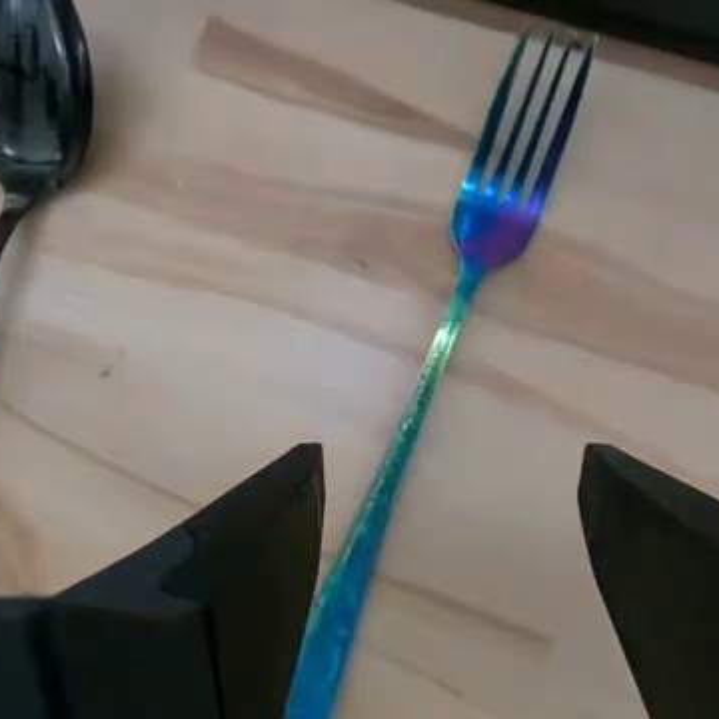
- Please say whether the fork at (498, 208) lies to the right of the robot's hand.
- Yes
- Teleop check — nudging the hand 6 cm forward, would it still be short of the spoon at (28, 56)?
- Yes
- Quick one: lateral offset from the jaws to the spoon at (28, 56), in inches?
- Left: 4.5 in
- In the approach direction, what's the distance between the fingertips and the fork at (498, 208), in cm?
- 9.7 cm
